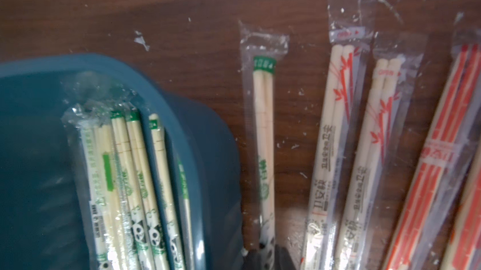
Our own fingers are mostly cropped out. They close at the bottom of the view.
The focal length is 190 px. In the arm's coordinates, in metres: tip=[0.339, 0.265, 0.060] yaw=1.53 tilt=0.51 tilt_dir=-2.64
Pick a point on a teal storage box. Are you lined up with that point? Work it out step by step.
Teal storage box: at (33, 257)
Spot straight below the gripper: (280, 229)
Offset right in the picture ≈ -0.169 m
Offset up in the picture ≈ -0.021 m
Picture right, in the arm's axes = (cos(yaw), sin(yaw)) = (cos(1.53), sin(1.53)) = (0.041, 0.999)
Picture up, in the arm's axes = (-sin(yaw), cos(yaw)) = (-0.999, 0.041)
Move = offset right × picture right + offset up × picture up = -0.169 × (0.041, 0.999) + (-0.021) × (-0.999, 0.041) = (0.014, -0.170) m
Target = tip + move = (0.339, 0.265) + (0.014, -0.170) = (0.353, 0.095) m
Distance to move = √(0.014² + (-0.170)²) = 0.171 m
Lined up (within 0.02 m)? 0.171 ≥ 0.02, so no
